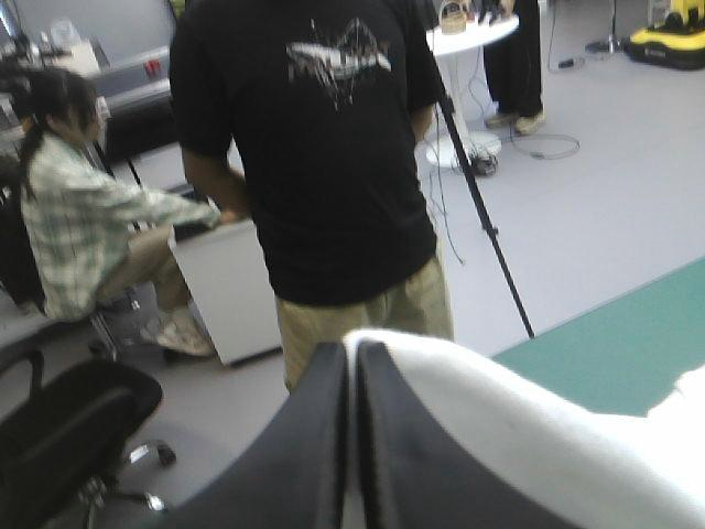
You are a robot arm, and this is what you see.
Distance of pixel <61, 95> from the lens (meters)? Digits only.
1.63
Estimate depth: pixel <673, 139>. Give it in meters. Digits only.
3.07
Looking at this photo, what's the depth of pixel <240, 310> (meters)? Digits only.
2.23
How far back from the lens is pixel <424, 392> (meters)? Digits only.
0.12
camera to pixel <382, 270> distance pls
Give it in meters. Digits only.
1.03
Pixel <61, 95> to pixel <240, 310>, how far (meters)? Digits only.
1.02
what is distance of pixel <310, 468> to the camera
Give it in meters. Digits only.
0.07
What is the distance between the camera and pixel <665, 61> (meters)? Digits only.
3.92
